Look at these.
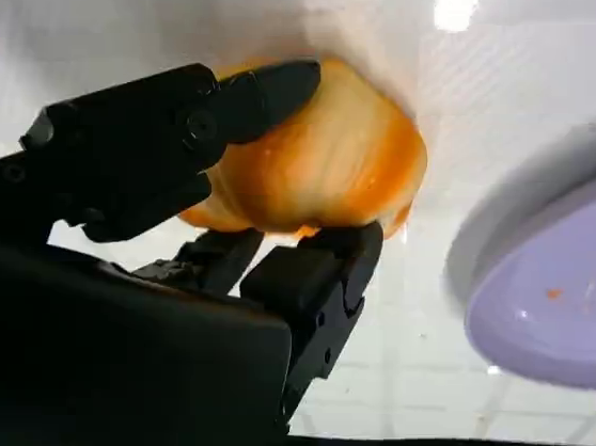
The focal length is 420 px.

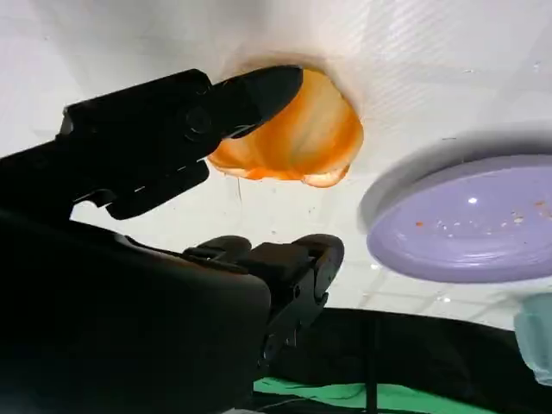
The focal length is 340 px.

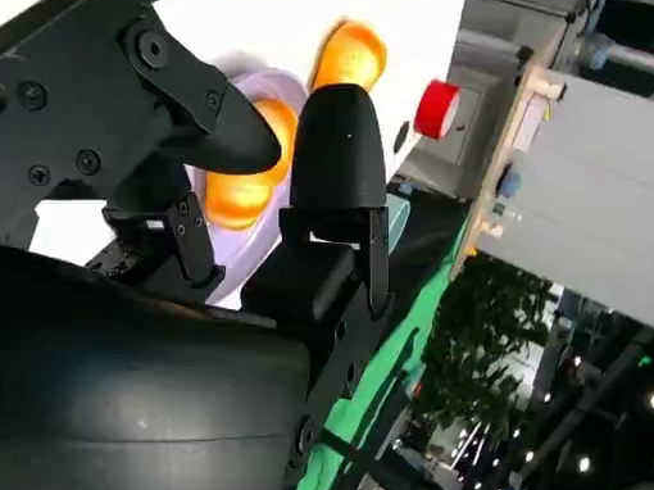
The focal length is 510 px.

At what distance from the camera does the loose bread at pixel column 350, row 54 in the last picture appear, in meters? 0.450
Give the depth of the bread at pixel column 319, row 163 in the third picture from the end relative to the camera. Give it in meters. 0.133
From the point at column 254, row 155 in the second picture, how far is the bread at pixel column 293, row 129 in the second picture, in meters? 0.027
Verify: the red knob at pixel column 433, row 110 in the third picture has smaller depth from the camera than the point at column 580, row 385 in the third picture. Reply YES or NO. YES.
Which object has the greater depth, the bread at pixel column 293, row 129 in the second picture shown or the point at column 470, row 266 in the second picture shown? point at column 470, row 266 in the second picture shown
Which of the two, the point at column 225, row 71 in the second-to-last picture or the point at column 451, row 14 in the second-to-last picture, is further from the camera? point at column 225, row 71 in the second-to-last picture
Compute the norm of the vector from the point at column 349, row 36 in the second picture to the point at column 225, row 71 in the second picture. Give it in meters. 0.074
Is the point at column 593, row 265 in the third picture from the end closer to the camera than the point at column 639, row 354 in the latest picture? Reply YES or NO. YES.
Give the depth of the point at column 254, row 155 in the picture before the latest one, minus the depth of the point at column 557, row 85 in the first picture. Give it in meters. 0.056
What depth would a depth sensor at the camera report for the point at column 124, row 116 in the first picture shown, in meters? 0.079
